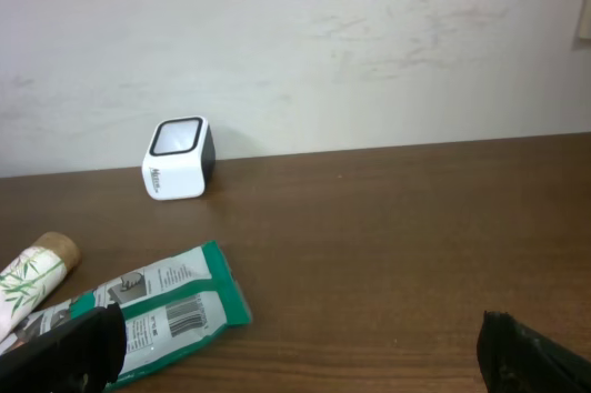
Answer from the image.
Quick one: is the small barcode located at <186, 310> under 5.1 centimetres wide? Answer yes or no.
Yes

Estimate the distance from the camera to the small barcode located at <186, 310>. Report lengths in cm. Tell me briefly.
Estimated at 31.6 centimetres.

